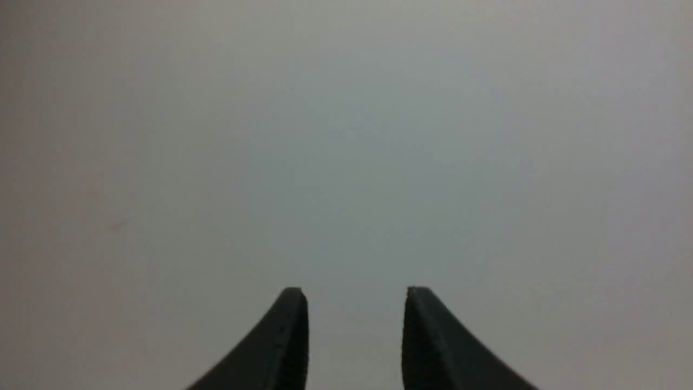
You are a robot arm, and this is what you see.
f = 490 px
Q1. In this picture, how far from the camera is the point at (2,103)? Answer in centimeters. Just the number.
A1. 45.1

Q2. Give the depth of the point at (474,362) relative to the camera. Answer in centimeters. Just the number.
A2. 8.2

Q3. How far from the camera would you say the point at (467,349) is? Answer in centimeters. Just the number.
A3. 8.7

